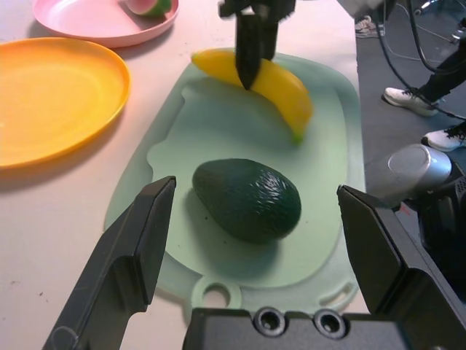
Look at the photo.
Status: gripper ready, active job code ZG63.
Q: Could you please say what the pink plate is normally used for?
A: Holding or serving food
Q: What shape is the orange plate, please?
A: Round
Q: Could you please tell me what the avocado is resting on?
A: The avocado is resting on a pale green board.
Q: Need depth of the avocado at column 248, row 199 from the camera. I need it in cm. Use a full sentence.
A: The avocado at column 248, row 199 lies at roughly 17.7 centimeters from the camera.
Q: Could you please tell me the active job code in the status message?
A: The active job code is ZG63.
